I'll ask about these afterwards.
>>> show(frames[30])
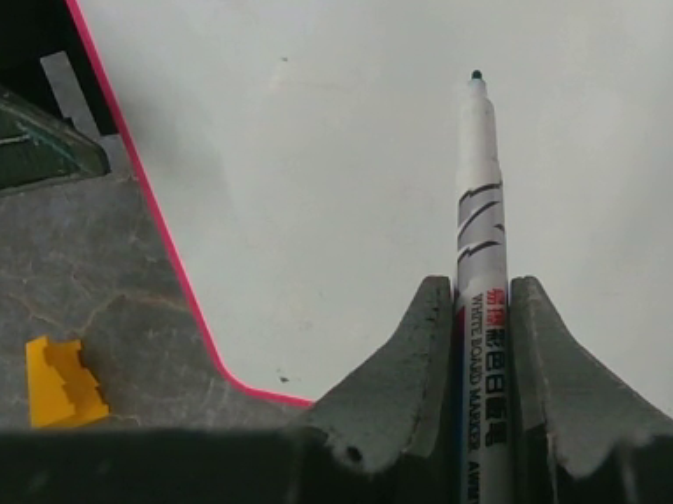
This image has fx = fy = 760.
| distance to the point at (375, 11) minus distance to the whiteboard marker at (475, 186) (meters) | 0.15 |
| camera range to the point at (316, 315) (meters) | 0.43 |
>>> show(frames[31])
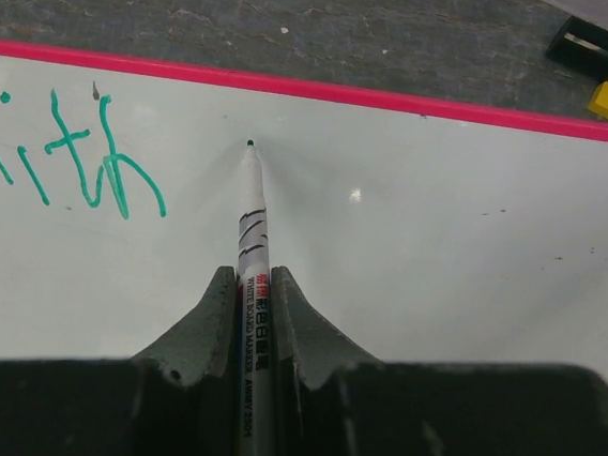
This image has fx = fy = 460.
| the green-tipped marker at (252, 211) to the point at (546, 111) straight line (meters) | 0.38 |
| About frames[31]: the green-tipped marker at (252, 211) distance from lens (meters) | 0.15 |
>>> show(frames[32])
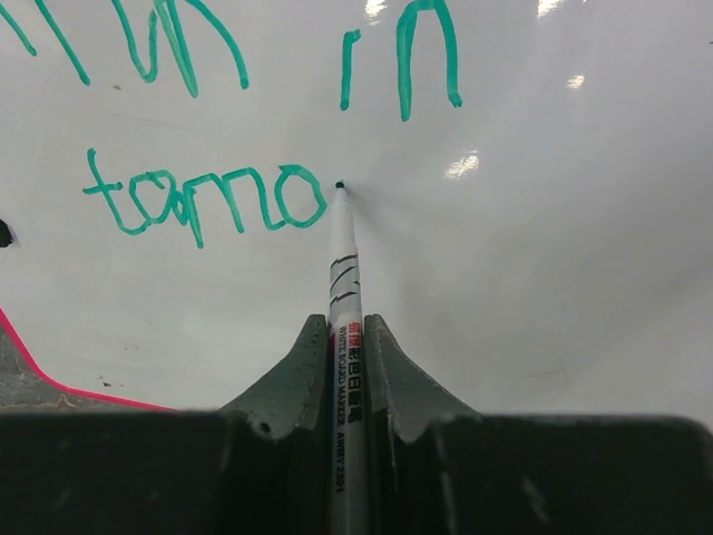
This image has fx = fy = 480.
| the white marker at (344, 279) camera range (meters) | 0.14 |
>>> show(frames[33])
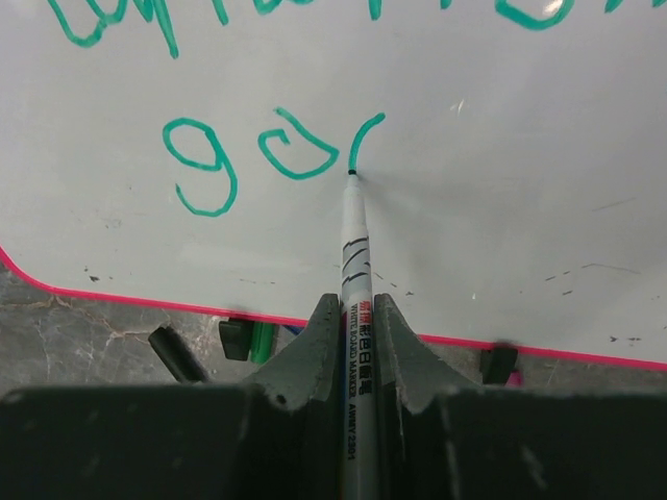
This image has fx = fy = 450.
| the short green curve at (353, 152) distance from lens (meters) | 0.17 |
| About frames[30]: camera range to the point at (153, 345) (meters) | 0.58 |
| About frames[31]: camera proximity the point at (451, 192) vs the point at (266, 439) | point at (266, 439) |
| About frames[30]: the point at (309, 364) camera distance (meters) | 0.46 |
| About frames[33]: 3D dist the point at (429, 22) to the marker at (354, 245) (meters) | 0.07 |
